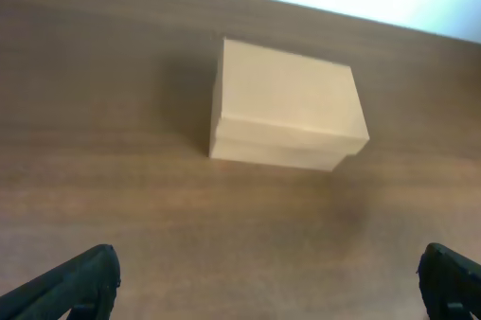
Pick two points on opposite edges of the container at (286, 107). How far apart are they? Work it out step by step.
True size ≈ 16.1 cm
Edges: (285, 166), (298, 55)
Size in the image = √((298 − 285)² + (166 − 55)²) = 112 px
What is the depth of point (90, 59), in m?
0.453
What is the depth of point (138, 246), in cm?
34.1
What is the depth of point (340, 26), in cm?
72.8
